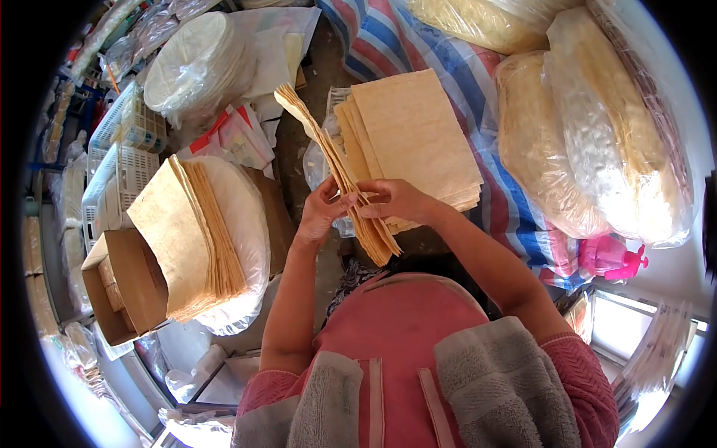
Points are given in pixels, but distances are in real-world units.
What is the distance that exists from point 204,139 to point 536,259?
5.484 feet

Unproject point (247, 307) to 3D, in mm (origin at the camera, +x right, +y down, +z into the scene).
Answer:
(-410, 263, 647)

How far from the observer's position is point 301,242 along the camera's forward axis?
36.4cm

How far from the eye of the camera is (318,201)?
1.232 ft

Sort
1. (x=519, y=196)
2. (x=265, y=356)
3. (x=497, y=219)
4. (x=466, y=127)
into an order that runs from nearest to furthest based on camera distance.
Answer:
(x=265, y=356), (x=519, y=196), (x=466, y=127), (x=497, y=219)

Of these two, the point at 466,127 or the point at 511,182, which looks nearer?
the point at 511,182

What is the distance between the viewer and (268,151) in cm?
102.2

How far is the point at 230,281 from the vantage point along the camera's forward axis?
0.53 metres

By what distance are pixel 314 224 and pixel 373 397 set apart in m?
0.27

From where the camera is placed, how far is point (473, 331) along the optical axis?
0.18 m

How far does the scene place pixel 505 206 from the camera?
0.79 m

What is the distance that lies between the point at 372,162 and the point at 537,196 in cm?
49.0

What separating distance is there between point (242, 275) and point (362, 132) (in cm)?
54.6

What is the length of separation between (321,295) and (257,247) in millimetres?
965

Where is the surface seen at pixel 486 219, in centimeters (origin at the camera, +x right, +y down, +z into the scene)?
(48.5, -3.4, 89.2)

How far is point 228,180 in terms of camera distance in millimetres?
578

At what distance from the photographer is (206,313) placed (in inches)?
23.70

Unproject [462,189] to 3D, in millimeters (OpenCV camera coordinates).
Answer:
(270, -115, 643)

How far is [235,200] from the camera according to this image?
57.5 cm

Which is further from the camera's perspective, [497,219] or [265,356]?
[497,219]

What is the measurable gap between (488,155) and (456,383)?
74.5 centimetres

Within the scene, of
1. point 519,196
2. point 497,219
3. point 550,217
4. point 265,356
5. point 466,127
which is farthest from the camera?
point 497,219

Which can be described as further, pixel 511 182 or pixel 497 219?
pixel 497 219
